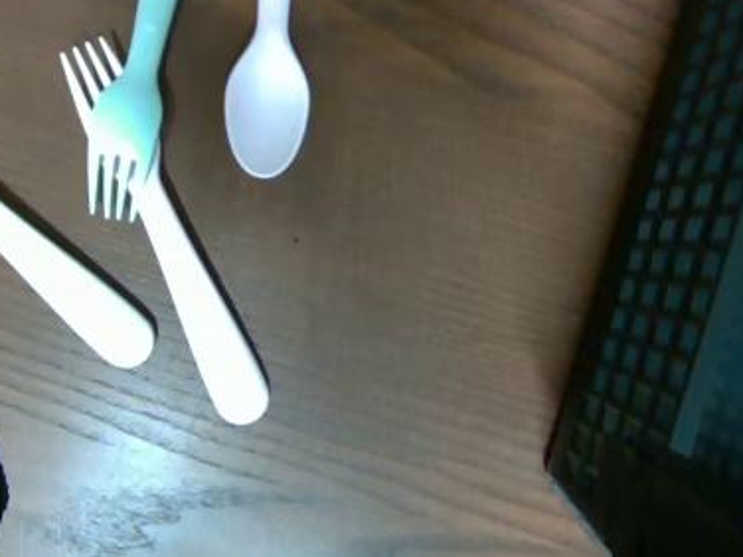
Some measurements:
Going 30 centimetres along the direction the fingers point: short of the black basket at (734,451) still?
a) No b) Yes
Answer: a)
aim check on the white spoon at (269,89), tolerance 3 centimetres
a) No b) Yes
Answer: b)
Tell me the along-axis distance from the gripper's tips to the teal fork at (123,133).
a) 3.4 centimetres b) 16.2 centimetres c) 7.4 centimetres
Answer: b)
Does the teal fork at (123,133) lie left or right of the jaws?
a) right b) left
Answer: b)
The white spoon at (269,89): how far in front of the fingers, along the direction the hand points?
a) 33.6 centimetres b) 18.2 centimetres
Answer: b)
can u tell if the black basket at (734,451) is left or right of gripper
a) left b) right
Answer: b)
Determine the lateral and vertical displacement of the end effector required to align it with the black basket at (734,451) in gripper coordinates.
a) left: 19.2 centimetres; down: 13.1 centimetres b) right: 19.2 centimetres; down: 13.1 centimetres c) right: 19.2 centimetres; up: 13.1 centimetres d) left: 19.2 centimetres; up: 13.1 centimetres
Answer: b)
